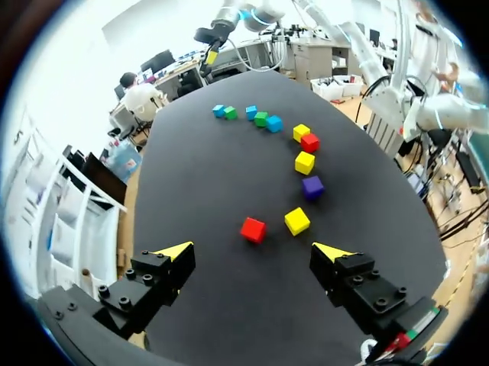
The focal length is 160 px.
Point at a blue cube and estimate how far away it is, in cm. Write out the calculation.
Pixel: (313, 188)
Opposite edges: (308, 177), (317, 198)
Size in the image = √((317 - 308)² + (198 - 177)²) = 23 px
Actual size ≈ 4.0 cm
Depth = focal length · actual size / size in the image = 160 · 4.0 / 23 = 27.8 cm
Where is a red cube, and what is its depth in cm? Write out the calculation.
Pixel: (254, 228)
Opposite edges: (249, 239), (257, 220)
Size in the image = √((257 - 249)² + (239 - 220)²) = 21 px
Actual size ≈ 3.3 cm
Depth = focal length · actual size / size in the image = 160 · 3.3 / 21 = 25.1 cm
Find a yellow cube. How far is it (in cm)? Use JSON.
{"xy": [298, 221], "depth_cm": 24.2}
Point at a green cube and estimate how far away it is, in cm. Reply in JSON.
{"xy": [260, 118], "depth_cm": 40.8}
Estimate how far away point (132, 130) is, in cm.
179.7
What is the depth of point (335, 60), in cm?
150.2
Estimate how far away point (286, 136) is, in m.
0.392
